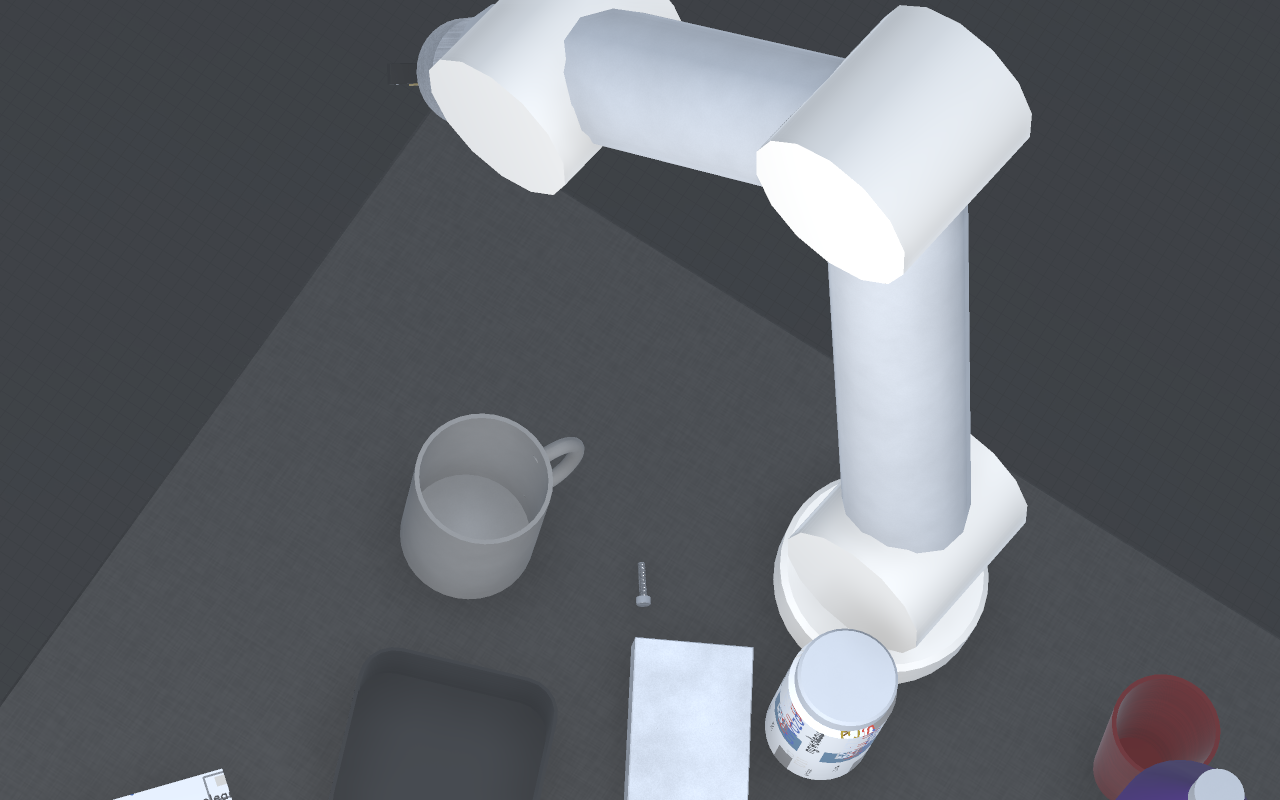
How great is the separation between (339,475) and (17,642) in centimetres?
84.6

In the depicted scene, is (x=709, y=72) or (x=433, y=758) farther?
(x=433, y=758)

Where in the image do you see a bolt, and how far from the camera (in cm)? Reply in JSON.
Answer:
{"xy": [642, 596], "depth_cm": 292.2}

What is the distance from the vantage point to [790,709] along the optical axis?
2.824 meters

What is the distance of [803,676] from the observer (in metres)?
2.801

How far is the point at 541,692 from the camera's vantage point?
2.854m

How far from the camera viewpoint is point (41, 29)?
153.89 inches

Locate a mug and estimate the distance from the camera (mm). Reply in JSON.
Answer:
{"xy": [480, 503], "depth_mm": 2936}

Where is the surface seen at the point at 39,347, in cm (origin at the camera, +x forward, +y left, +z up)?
(380.0, 51.2, 4.5)

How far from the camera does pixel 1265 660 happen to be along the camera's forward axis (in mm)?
2975

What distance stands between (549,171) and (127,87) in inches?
53.04

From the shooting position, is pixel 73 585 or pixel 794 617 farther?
pixel 73 585

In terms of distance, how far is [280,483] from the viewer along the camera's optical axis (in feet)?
9.600

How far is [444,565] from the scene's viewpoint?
2.866 m

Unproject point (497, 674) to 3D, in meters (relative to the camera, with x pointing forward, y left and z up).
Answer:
(2.848, 0.091, -0.175)

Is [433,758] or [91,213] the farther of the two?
[91,213]

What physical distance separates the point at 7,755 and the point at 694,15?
1.374 m

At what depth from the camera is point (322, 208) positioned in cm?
388.3

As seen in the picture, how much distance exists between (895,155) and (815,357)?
1.964ft
